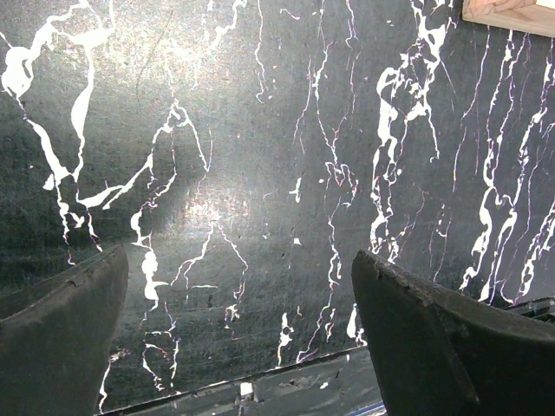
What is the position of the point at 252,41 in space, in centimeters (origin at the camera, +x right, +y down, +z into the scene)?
(-1.4, -9.1, 20.4)

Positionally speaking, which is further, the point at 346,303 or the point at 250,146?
the point at 346,303

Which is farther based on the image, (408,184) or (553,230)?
(553,230)

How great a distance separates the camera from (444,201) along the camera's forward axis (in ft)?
1.069

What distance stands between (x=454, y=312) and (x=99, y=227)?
0.162 metres

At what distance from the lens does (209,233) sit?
8.55 inches

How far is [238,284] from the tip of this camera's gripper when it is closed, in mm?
93

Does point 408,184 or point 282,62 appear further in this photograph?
point 408,184

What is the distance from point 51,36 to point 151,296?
0.138 m

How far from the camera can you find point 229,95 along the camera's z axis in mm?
204

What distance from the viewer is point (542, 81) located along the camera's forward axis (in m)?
0.359

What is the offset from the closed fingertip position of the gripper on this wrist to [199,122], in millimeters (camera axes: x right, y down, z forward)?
(-26, -65, 50)

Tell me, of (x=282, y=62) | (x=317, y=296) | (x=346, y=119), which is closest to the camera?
(x=282, y=62)

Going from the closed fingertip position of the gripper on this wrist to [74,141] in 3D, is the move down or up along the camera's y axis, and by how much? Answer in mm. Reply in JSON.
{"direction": "up", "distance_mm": 50}

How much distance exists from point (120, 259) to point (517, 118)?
362 millimetres

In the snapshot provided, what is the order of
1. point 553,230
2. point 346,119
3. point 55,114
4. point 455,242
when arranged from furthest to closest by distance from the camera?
1. point 553,230
2. point 455,242
3. point 346,119
4. point 55,114

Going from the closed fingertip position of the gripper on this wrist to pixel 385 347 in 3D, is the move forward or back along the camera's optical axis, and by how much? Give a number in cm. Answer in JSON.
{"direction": "back", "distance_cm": 3.1}

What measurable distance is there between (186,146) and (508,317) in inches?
6.32

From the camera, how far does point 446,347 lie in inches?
3.29

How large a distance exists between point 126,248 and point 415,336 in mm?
150

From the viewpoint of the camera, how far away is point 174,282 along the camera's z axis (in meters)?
0.212

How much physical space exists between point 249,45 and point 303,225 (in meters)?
0.116

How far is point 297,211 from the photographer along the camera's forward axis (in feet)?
0.809

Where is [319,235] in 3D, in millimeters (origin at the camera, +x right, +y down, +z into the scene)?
(28, 19, 262)

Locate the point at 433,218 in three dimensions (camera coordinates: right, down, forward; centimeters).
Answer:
(12.9, 0.9, 32.4)

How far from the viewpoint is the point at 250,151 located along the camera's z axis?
0.717 feet

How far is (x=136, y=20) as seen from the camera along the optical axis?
17.0 centimetres
